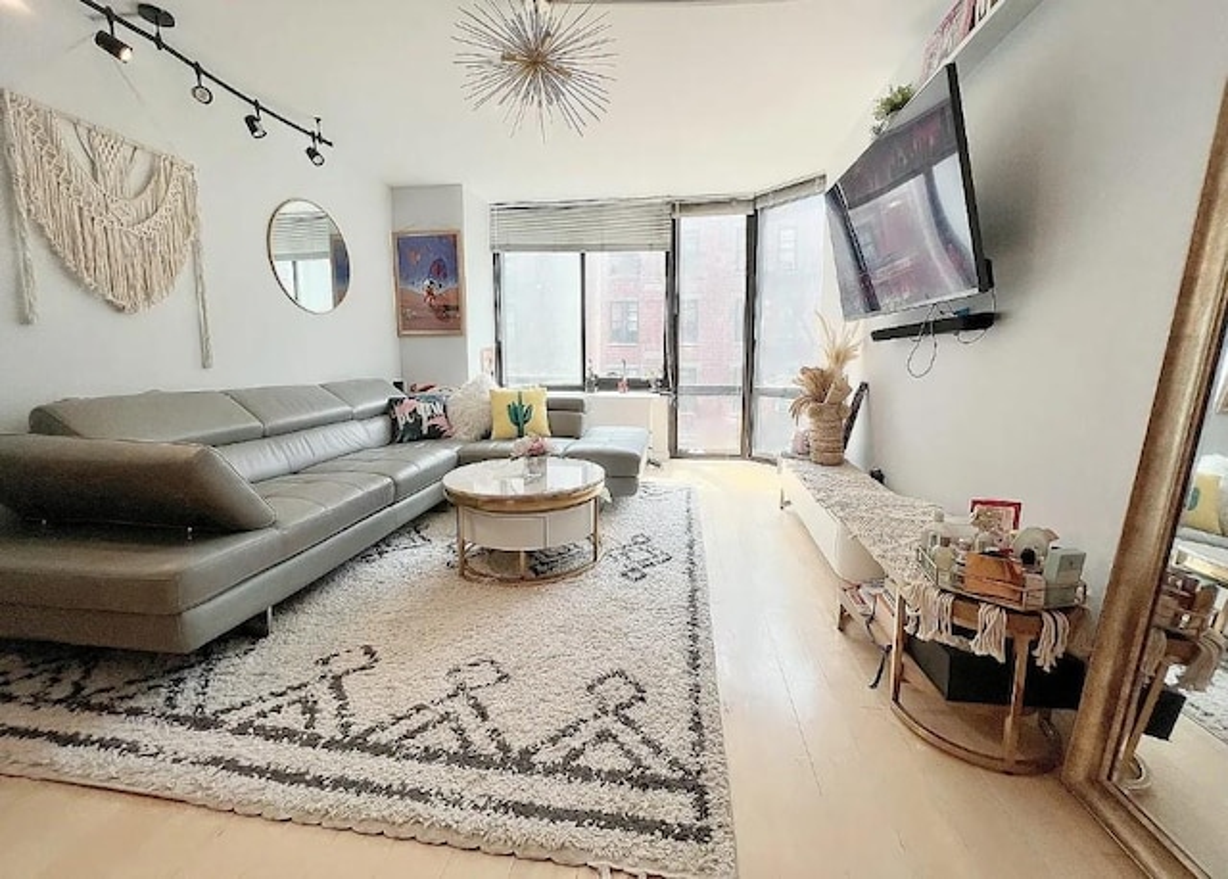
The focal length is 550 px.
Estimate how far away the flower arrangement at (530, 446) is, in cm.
289.8
